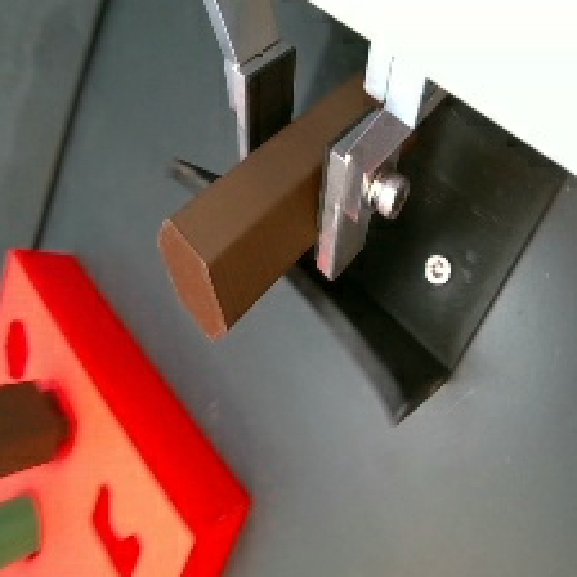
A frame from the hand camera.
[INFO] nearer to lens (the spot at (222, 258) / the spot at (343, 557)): The spot at (222, 258).
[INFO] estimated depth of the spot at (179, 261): 128 mm.
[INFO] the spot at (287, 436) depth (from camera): 226 mm.
